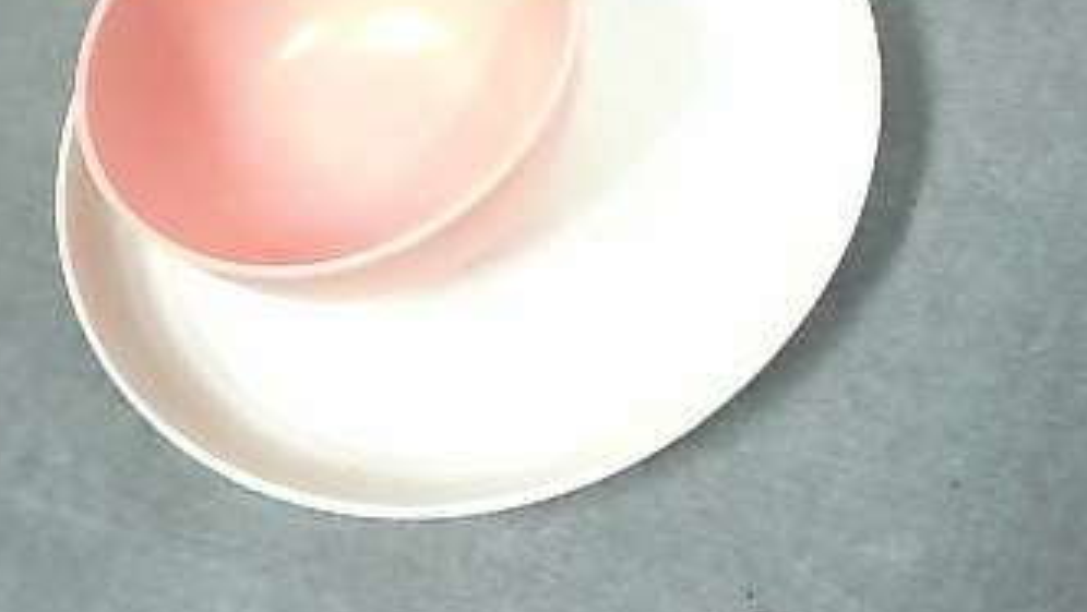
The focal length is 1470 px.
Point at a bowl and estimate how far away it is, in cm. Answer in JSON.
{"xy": [322, 40], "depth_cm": 39.7}
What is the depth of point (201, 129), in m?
0.378
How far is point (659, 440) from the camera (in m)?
0.310
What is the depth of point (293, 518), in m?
0.355
